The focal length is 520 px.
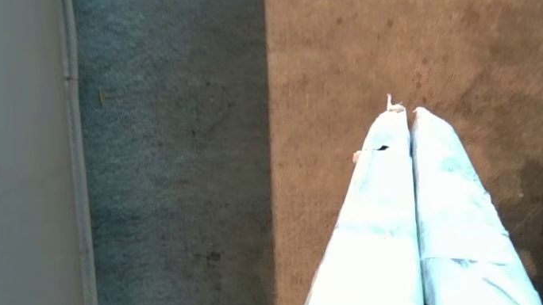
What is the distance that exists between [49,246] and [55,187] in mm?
44

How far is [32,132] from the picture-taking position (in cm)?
38.2

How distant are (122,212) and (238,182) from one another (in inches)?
5.49

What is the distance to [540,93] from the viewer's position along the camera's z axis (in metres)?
0.523

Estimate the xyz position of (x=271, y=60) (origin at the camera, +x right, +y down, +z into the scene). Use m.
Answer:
(0.001, -0.100, 0.576)

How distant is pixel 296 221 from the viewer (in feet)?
1.949

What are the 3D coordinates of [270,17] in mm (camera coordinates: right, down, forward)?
(0, -146, 570)

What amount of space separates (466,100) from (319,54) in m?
0.168

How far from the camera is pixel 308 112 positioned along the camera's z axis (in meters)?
0.576

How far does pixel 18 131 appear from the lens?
366 mm

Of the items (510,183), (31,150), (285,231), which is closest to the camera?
(31,150)

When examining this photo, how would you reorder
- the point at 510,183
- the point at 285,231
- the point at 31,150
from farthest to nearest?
the point at 285,231, the point at 510,183, the point at 31,150

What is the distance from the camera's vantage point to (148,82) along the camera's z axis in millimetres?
604

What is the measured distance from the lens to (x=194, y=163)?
1.991 feet

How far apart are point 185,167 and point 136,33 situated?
0.157m

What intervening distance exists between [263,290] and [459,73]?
33.4cm

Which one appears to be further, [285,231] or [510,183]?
[285,231]

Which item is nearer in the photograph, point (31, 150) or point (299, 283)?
point (31, 150)

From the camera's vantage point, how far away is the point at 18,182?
36.6 cm

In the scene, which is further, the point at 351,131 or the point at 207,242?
the point at 207,242

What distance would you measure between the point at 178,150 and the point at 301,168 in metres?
0.140

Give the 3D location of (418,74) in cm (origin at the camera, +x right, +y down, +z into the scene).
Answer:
(16.0, -8.5, 54.7)

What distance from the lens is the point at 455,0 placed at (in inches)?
20.81
